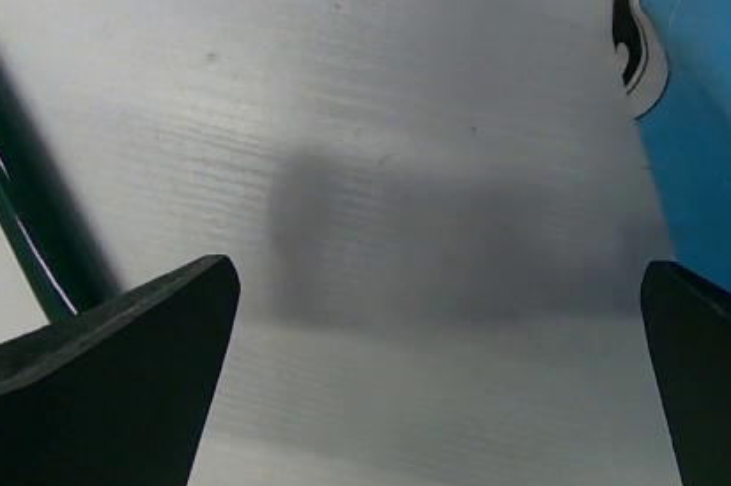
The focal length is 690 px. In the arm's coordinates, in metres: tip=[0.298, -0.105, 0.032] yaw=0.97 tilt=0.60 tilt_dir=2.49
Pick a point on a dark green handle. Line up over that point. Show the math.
Dark green handle: at (48, 237)
Where the gripper would land: (439, 244)
Gap right in the picture ≈ -0.092 m
Gap up in the picture ≈ 0.004 m
Picture right, in the arm's axes = (cos(yaw), sin(yaw)) = (cos(0.97), sin(0.97)) = (0.565, 0.825)
Picture up, in the arm's axes = (-sin(yaw), cos(yaw)) = (-0.825, 0.565)
Move = gap right * picture right + gap up * picture up = -0.092 * (0.565, 0.825) + 0.004 * (-0.825, 0.565) = (-0.055, -0.074) m
Target = tip + move = (0.298, -0.105) + (-0.055, -0.074) = (0.243, -0.179) m
Length of the move = sqrt((-0.055)^2 + (-0.074)^2) = 0.092 m
Lined up to begin with (within 0.02 m)? 0.092 >= 0.02, so no
